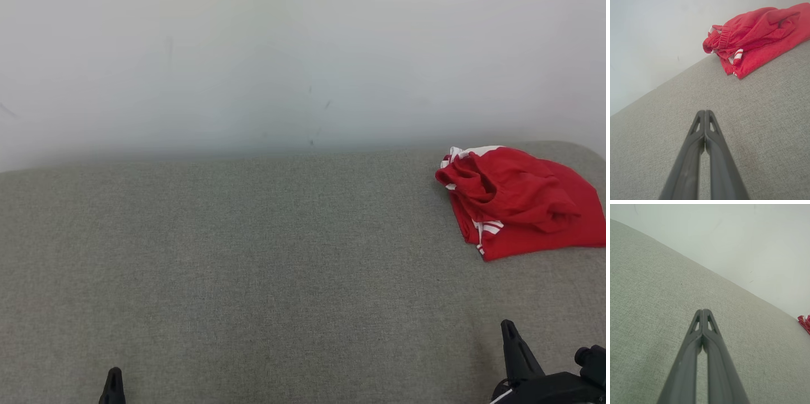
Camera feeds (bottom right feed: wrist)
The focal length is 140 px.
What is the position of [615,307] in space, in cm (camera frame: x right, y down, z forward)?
(-11.5, 0.5, 15.6)

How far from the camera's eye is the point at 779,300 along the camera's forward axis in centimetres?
69.0

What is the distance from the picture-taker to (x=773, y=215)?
1.615 ft

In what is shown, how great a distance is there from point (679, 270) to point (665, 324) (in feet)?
0.509

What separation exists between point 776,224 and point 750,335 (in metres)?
0.468

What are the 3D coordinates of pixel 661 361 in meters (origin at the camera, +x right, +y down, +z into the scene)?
(-0.054, 0.063, 0.146)

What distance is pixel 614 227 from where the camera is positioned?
1.004ft

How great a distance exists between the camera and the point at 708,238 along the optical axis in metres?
0.527

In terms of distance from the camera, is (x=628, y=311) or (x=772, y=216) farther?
(x=772, y=216)

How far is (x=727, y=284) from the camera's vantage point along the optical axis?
15.38 inches

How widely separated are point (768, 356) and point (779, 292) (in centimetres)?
50.3

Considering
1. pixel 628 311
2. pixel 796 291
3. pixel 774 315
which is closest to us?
pixel 628 311

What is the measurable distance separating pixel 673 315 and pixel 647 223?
1.568 ft

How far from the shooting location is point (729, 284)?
40.4 centimetres

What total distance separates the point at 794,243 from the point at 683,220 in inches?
17.60

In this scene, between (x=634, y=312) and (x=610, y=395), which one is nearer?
(x=610, y=395)

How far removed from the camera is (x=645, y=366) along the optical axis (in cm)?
13.6

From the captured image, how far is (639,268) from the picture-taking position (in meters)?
0.226

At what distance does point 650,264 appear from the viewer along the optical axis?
249mm

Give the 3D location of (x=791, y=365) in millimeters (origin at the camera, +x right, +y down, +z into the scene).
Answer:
(151, 114, 264)

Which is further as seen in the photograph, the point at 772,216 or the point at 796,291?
the point at 796,291

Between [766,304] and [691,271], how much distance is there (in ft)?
0.898

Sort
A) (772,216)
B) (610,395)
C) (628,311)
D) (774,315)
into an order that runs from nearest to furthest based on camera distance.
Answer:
(610,395), (628,311), (774,315), (772,216)
